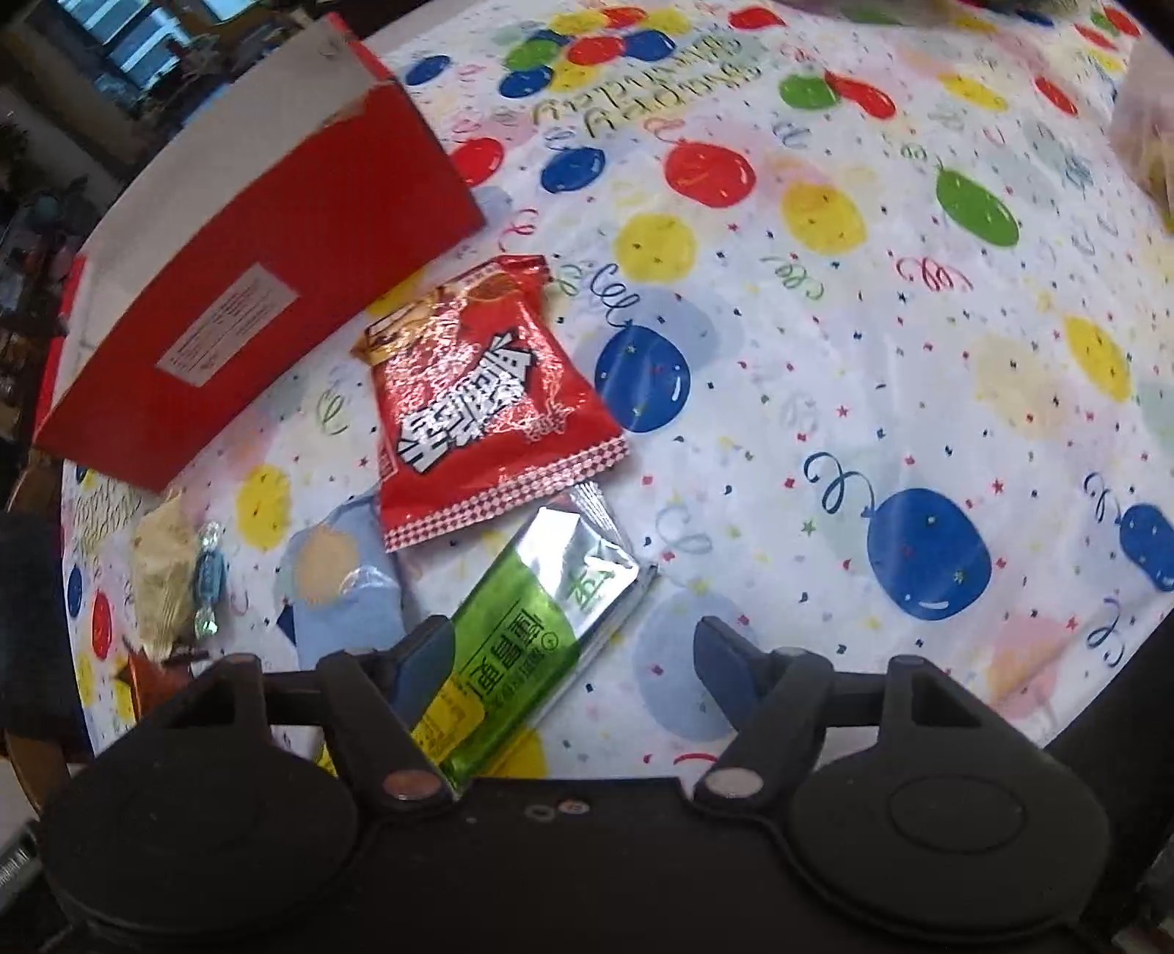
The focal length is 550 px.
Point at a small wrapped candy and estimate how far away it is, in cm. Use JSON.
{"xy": [210, 580], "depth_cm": 24.4}
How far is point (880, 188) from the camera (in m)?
0.205
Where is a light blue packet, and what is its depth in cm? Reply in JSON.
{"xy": [345, 580], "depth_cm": 20.4}
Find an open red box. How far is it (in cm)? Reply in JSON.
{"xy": [243, 294], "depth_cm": 21.6}
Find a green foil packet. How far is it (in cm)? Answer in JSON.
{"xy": [536, 624], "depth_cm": 18.2}
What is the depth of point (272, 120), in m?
0.289
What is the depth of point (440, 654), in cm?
12.6
